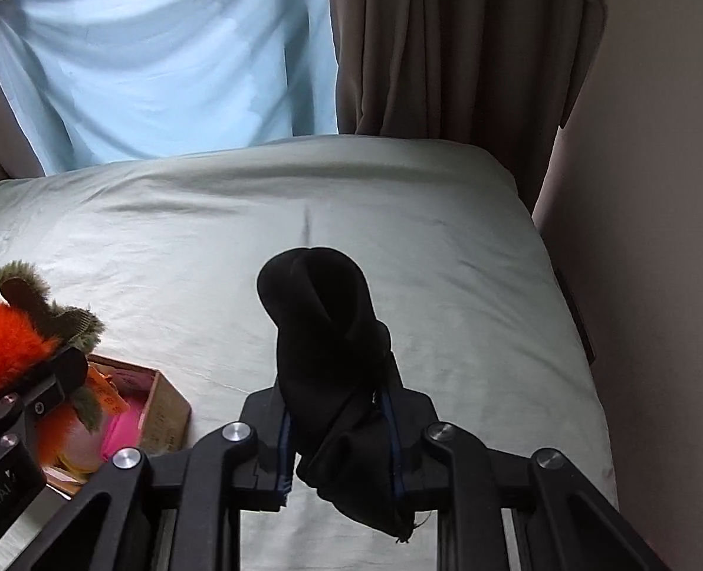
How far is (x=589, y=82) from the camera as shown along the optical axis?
1.757 ft

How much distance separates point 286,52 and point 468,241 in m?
0.655

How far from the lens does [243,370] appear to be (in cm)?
43.1

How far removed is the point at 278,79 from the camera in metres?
0.821

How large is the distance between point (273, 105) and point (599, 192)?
82.9 cm

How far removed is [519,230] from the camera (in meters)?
0.569

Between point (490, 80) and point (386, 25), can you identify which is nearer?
point (386, 25)

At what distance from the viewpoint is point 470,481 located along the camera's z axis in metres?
0.064

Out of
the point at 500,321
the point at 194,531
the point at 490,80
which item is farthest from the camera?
the point at 490,80

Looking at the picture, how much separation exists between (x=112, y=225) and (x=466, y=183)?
2.295ft

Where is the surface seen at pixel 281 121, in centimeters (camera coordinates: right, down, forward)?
(-19.2, -45.6, 92.3)

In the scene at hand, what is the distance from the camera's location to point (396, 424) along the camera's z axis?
8.3 centimetres

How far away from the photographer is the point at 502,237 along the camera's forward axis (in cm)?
55.8

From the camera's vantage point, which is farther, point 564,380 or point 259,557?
point 564,380

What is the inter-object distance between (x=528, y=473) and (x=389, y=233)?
51.9 cm

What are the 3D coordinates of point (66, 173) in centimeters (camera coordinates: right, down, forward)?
(-79.7, -30.6, 74.3)

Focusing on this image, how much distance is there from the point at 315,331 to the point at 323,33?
0.883m

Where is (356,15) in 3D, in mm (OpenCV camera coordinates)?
(16, -498, 533)

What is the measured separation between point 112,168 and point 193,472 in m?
0.906

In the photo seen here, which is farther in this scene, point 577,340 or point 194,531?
point 577,340

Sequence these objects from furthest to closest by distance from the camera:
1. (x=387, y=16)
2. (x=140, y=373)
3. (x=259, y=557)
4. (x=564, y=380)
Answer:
(x=387, y=16)
(x=564, y=380)
(x=140, y=373)
(x=259, y=557)

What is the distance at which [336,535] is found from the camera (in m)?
0.305

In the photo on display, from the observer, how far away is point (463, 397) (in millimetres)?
402
